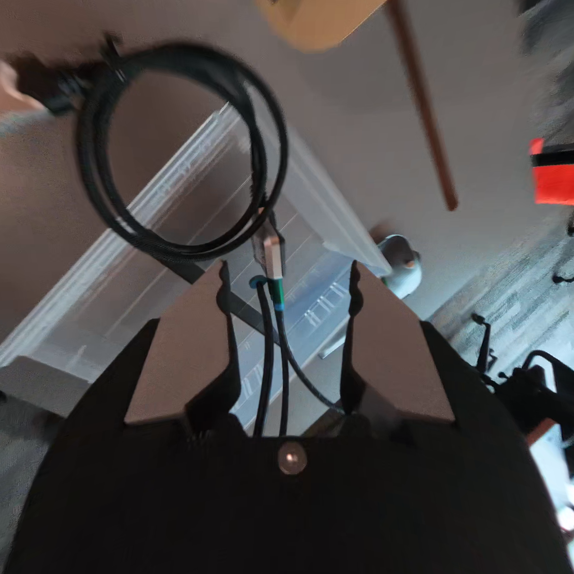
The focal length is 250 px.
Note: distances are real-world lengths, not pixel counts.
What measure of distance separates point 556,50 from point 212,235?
2.034m

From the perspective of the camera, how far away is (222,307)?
0.329 ft

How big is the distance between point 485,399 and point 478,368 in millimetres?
2131

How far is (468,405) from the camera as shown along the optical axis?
6.3cm

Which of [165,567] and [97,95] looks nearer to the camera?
[165,567]

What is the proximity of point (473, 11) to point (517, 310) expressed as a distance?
2311 millimetres

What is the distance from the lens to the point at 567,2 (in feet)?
3.709

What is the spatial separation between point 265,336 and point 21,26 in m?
0.298

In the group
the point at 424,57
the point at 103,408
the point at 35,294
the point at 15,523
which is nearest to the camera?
the point at 103,408

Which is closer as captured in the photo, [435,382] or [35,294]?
[435,382]

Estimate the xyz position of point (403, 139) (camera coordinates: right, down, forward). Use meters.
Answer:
(0.153, -0.192, 0.321)

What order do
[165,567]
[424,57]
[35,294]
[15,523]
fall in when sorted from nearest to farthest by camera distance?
[165,567], [35,294], [424,57], [15,523]

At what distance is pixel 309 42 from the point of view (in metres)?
0.174

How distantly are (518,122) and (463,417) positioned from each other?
517 mm

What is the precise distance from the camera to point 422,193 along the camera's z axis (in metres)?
0.360

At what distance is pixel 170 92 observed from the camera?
0.230 m

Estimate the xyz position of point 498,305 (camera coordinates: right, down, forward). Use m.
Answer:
(1.552, 0.132, 1.809)

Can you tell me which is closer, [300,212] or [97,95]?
[97,95]

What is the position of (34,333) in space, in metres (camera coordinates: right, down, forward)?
(-0.206, 0.037, 0.209)

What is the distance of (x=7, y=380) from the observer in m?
0.274

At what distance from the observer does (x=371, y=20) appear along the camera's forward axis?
0.259m

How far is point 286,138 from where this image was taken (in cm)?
17.8

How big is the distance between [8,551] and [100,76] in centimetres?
208.6
